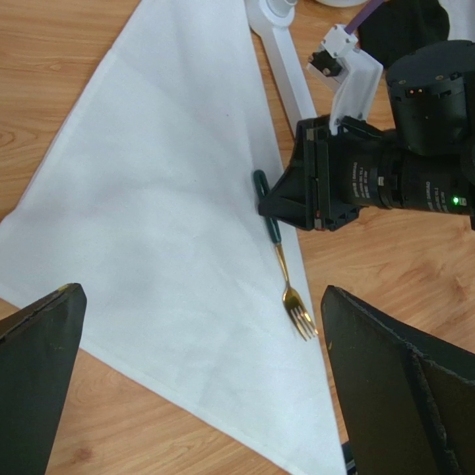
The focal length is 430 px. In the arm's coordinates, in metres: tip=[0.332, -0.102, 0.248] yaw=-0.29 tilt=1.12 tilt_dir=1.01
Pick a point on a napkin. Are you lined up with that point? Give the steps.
Napkin: pixel (135, 223)
Where the gripper would land, going straight down: (59, 306)
Error right in the image ≈ 0.063 m
Error up in the image ≈ 0.078 m
Image right, in the arm's axes = (cos(yaw), sin(yaw)) = (cos(-0.29), sin(-0.29)) = (0.958, -0.286)
Image up, in the arm's axes = (-sin(yaw), cos(yaw)) = (0.286, 0.958)
Move = error right · image right + error up · image up = 0.063 · (0.958, -0.286) + 0.078 · (0.286, 0.958) = (0.083, 0.057) m
New position = tip + move = (0.332, -0.102) + (0.083, 0.057) = (0.415, -0.045) m
Length of the move = √(0.083² + 0.057²) = 0.101 m
Lined up (within 0.02 m)? 0.101 ≥ 0.02, so no
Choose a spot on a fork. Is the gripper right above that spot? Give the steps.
Fork: pixel (293, 304)
Where the gripper would land, going straight down: (59, 306)
Error right in the image ≈ 0.254 m
Error up in the image ≈ 0.009 m
Image right, in the arm's axes = (cos(yaw), sin(yaw)) = (cos(-0.29), sin(-0.29)) = (0.958, -0.286)
Image up, in the arm's axes = (-sin(yaw), cos(yaw)) = (0.286, 0.958)
Move = error right · image right + error up · image up = 0.254 · (0.958, -0.286) + 0.009 · (0.286, 0.958) = (0.246, -0.064) m
New position = tip + move = (0.332, -0.102) + (0.246, -0.064) = (0.578, -0.166) m
Length of the move = √(0.246² + (-0.064)²) = 0.254 m
Lined up (within 0.02 m)? 0.254 ≥ 0.02, so no
